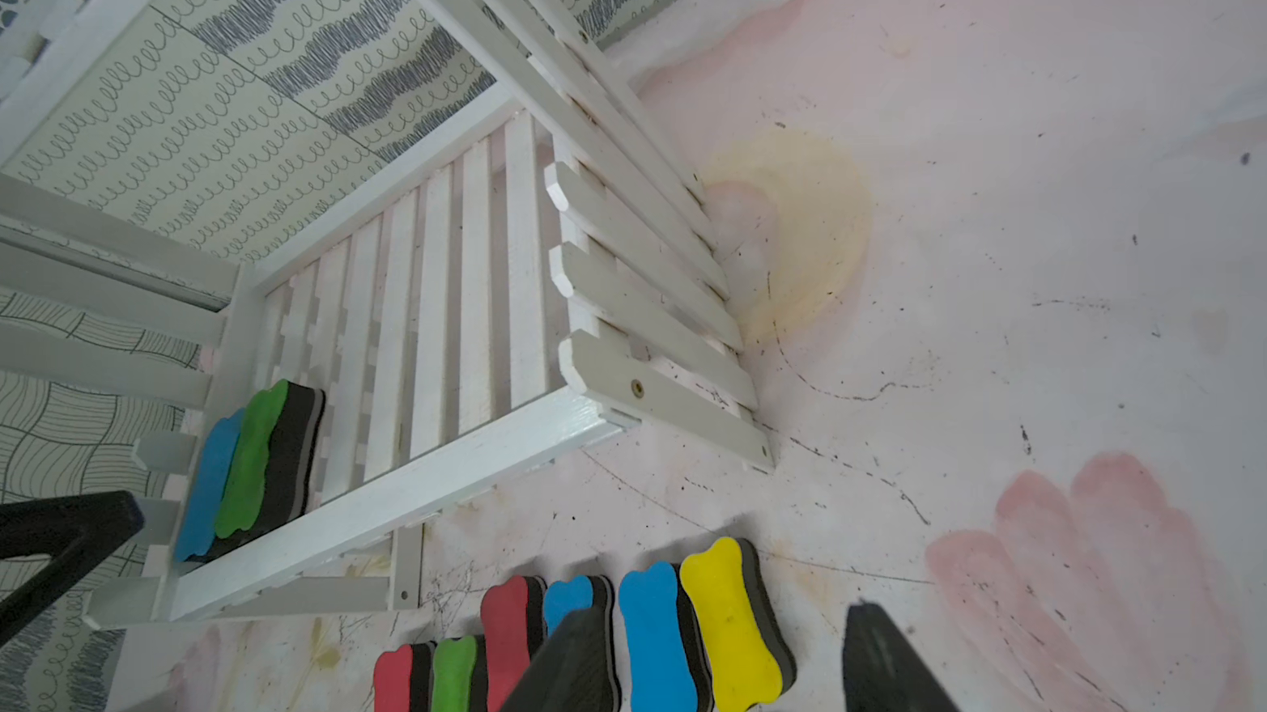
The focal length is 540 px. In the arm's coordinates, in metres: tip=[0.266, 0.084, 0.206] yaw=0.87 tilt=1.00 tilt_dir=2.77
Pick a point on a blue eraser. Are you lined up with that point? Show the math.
Blue eraser: pixel (197, 532)
Where the gripper would land if lowered straight down: (911, 625)
Gap right in the image ~ -0.317 m
Gap up in the image ~ 0.035 m
Image right, in the arm's axes = (cos(yaw), sin(yaw)) = (cos(0.87), sin(0.87)) = (0.645, 0.764)
Image up, in the arm's axes = (-sin(yaw), cos(yaw)) = (-0.764, 0.645)
Move = gap right * image right + gap up * image up = -0.317 * (0.645, 0.764) + 0.035 * (-0.764, 0.645) = (-0.231, -0.220) m
Goal = tip + move = (0.266, 0.084) + (-0.231, -0.220) = (0.035, -0.136) m
Length of the move = sqrt((-0.231)**2 + (-0.220)**2) = 0.319 m
Lined up (within 0.02 m)? 0.319 >= 0.02, so no
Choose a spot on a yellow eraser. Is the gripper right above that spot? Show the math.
Yellow eraser: pixel (720, 573)
Where the gripper would land if lowered straight down: (911, 625)
Gap right in the image ~ -0.088 m
Gap up in the image ~ 0.022 m
Image right, in the arm's axes = (cos(yaw), sin(yaw)) = (cos(0.87), sin(0.87)) = (0.645, 0.764)
Image up, in the arm's axes = (-sin(yaw), cos(yaw)) = (-0.764, 0.645)
Move = gap right * image right + gap up * image up = -0.088 * (0.645, 0.764) + 0.022 * (-0.764, 0.645) = (-0.074, -0.053) m
Goal = tip + move = (0.266, 0.084) + (-0.074, -0.053) = (0.192, 0.031) m
Length of the move = sqrt((-0.074)**2 + (-0.053)**2) = 0.091 m
Lined up (within 0.02 m)? 0.091 >= 0.02, so no
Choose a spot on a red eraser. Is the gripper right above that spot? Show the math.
Red eraser: pixel (510, 603)
Where the gripper would land if lowered straight down: (911, 625)
Gap right in the image ~ -0.234 m
Gap up in the image ~ 0.007 m
Image right, in the arm's axes = (cos(yaw), sin(yaw)) = (cos(0.87), sin(0.87)) = (0.645, 0.764)
Image up, in the arm's axes = (-sin(yaw), cos(yaw)) = (-0.764, 0.645)
Move = gap right * image right + gap up * image up = -0.234 * (0.645, 0.764) + 0.007 * (-0.764, 0.645) = (-0.156, -0.174) m
Goal = tip + move = (0.266, 0.084) + (-0.156, -0.174) = (0.110, -0.090) m
Length of the move = sqrt((-0.156)**2 + (-0.174)**2) = 0.234 m
Lined up (within 0.02 m)? 0.234 >= 0.02, so no
